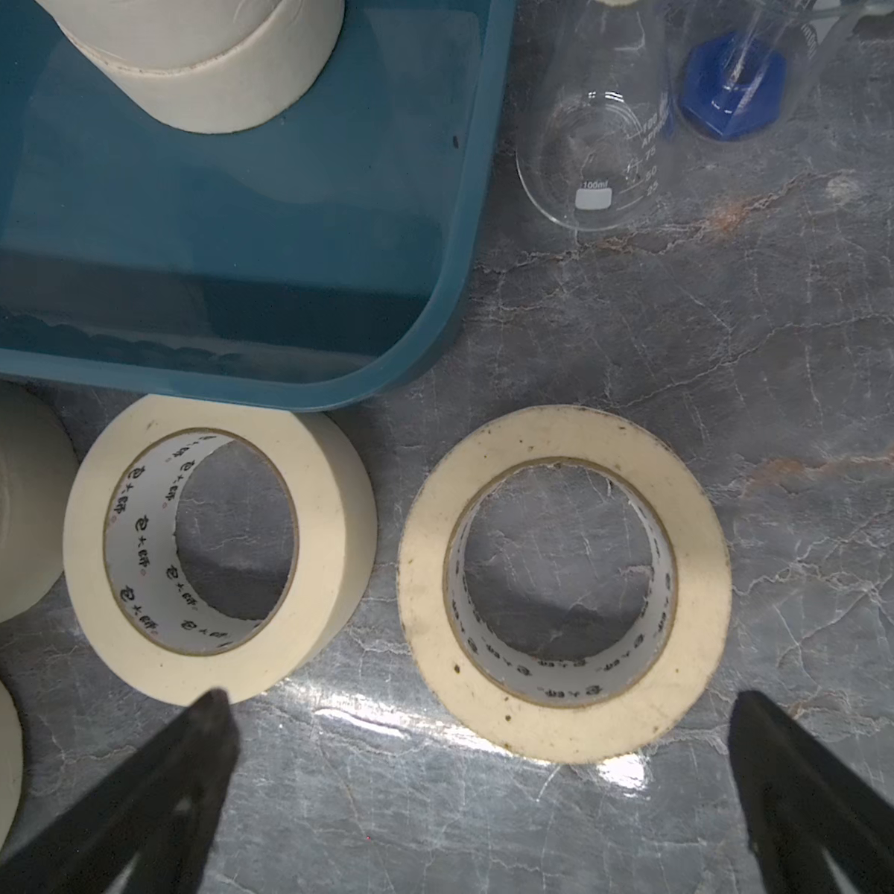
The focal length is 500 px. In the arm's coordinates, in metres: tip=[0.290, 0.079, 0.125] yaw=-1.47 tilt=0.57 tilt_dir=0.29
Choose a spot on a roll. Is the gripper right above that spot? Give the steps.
Roll: pixel (573, 712)
Where the gripper would land: (512, 593)
Offset right in the picture: about 0.022 m
Offset up in the picture: about -0.030 m
Picture right, in the arm's axes = (cos(yaw), sin(yaw)) = (cos(-1.47), sin(-1.47)) = (0.101, -0.995)
Picture up, in the arm's axes = (-sin(yaw), cos(yaw)) = (0.995, 0.101)
Move = offset right * picture right + offset up * picture up = 0.022 * (0.101, -0.995) + (-0.030) * (0.995, 0.101) = (-0.028, -0.025) m
Goal = tip + move = (0.290, 0.079) + (-0.028, -0.025) = (0.262, 0.054) m
Distance to move = sqrt((-0.028)^2 + (-0.025)^2) = 0.038 m
Lined up (within 0.02 m)? 0.038 >= 0.02, so no
